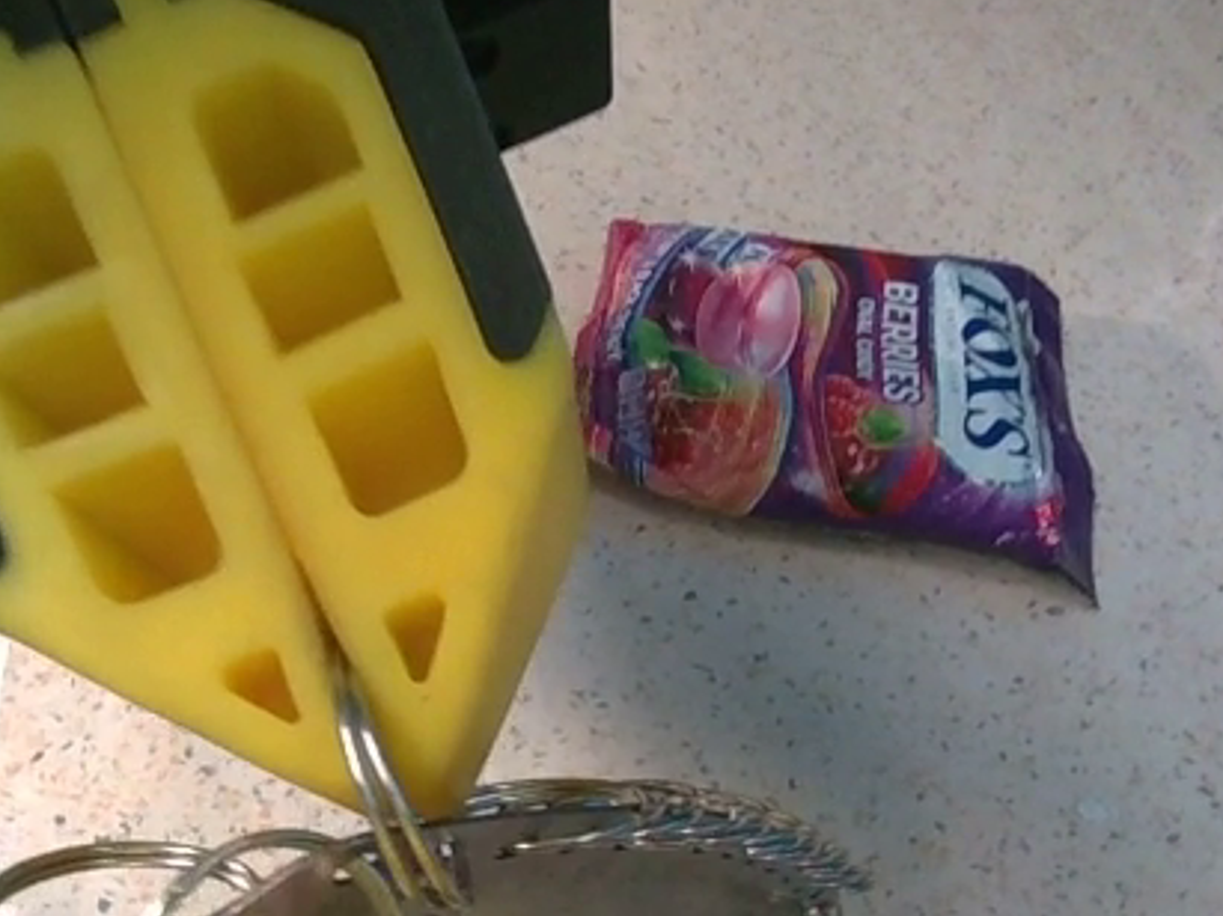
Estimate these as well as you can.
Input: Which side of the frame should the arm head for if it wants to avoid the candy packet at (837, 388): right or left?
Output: left
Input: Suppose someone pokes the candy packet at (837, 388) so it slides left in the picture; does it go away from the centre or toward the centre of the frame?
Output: toward the centre
